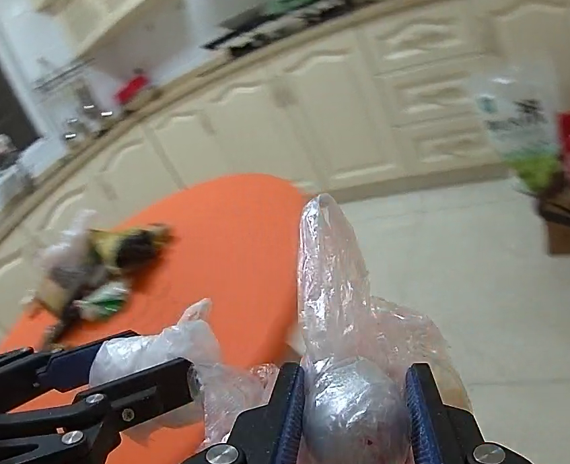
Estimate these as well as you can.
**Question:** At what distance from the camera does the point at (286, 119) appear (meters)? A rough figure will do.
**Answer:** ~1.73 meters

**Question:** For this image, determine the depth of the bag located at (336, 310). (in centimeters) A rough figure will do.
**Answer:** ~13 centimeters

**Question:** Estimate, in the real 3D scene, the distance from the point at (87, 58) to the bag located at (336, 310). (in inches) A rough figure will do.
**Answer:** ~112 inches

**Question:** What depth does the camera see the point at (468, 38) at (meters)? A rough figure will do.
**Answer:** ~1.21 meters

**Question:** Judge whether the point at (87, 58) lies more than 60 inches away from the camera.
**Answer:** Yes

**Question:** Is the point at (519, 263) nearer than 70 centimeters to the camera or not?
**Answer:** No

